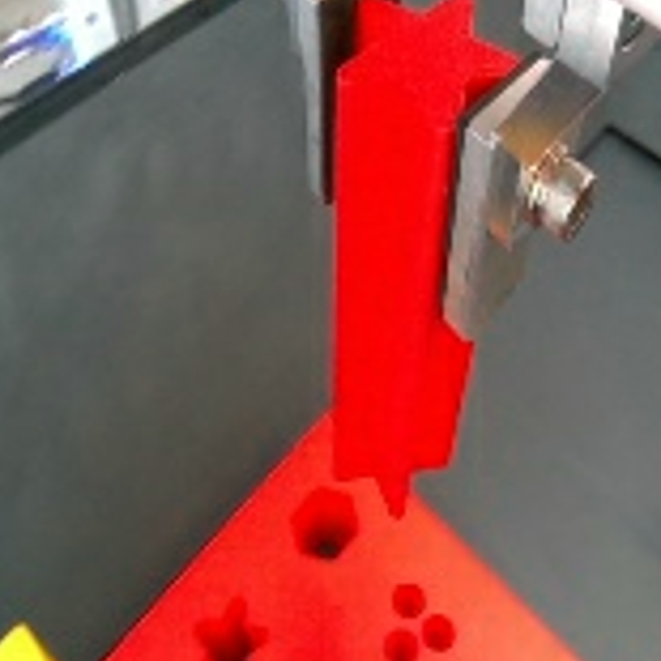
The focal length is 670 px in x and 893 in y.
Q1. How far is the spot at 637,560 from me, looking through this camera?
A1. About 40.0 cm

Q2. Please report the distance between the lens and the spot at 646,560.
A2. About 40.0 cm

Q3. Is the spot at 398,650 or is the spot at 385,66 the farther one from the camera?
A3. The spot at 398,650

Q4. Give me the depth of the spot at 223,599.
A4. About 35.4 cm

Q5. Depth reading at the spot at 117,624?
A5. About 39.0 cm

